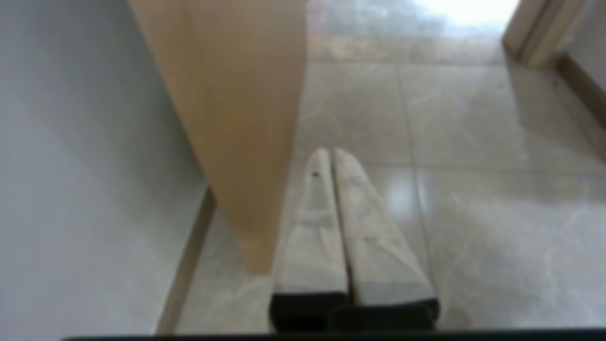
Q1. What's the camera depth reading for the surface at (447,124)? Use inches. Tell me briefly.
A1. Estimated at 43.4 in.

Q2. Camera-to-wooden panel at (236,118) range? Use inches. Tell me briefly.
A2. Around 17.0 in.

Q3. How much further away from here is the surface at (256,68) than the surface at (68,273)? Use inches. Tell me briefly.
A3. Depth difference is 4.2 in.

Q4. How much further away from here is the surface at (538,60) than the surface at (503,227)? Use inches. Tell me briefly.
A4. It's 17.8 in deeper.

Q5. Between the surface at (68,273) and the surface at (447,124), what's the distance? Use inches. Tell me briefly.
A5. Estimated: 44.3 in.

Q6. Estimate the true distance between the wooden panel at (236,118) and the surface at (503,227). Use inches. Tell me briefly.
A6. About 31.0 in.

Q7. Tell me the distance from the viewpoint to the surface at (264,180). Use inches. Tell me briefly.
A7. 24.9 in from the camera.

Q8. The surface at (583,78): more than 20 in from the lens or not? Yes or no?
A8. Yes

